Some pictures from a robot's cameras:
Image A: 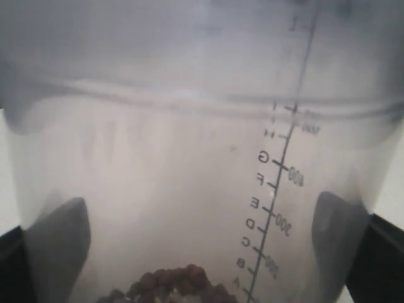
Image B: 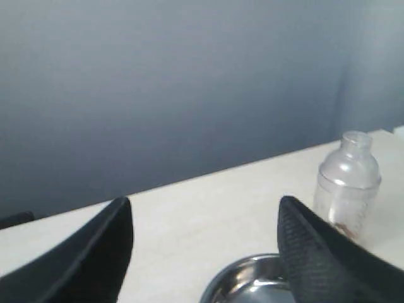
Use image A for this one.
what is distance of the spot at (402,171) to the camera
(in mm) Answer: 301 millimetres.
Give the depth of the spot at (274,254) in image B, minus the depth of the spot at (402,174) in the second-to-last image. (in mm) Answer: 180 millimetres.
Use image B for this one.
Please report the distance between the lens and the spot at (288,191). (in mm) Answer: 700 millimetres.
